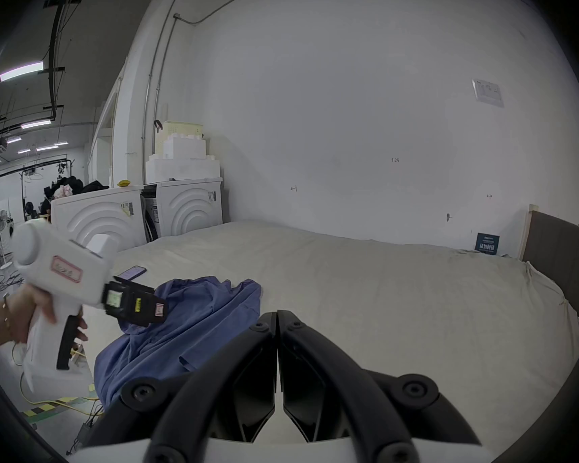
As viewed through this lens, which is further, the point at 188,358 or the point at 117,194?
the point at 117,194

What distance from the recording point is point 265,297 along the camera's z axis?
0.498 meters

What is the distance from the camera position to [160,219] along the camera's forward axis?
39.20 inches

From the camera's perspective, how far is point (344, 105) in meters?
0.963

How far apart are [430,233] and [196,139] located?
5.453 ft

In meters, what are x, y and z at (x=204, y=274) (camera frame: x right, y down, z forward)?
(-0.288, 0.147, 0.601)

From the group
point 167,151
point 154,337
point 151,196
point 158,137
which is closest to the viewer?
point 154,337

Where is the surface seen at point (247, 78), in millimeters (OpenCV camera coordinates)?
(-331, -1265, 1221)

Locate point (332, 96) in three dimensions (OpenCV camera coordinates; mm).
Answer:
(275, -832, 981)

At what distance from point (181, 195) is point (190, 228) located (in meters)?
0.243

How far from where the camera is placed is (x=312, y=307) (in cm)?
45.7

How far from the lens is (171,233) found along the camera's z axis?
1077 millimetres

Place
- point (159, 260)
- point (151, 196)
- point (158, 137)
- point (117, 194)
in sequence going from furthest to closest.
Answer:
point (158, 137)
point (151, 196)
point (117, 194)
point (159, 260)

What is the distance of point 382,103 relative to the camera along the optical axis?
85.4 cm

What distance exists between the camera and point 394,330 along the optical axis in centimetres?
35.5

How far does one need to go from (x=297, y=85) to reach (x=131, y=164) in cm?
164.9

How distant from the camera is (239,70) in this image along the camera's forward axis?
1.238m

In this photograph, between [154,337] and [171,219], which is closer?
[154,337]

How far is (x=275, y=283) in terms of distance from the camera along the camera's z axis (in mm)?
570

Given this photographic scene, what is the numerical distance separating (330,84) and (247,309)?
128.3 cm

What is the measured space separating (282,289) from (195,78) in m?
2.342

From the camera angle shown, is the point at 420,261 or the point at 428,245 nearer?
the point at 420,261

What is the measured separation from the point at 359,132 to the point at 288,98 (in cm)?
55.2
